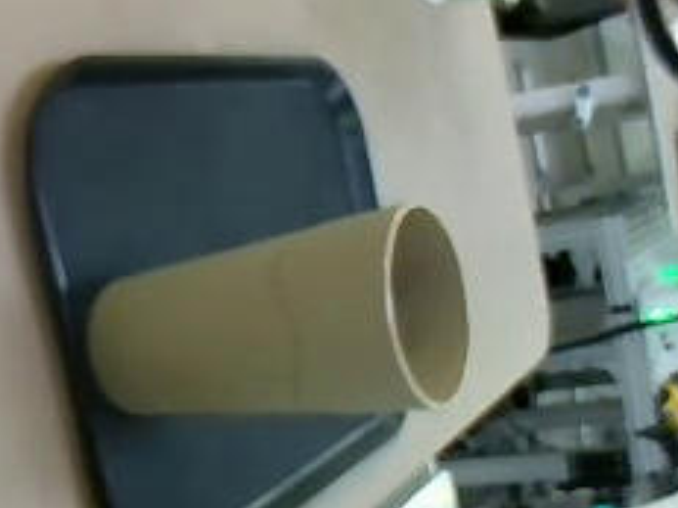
How long is the tan cup @ (274,321) in reality? Give it in cm. Answer in a sentence. That's around 17.2 centimeters.
Set the gripper width for the tan cup @ (274,321): how wide is it? Give it in cm. Answer in a sentence. I'd put it at 7.2 centimeters.
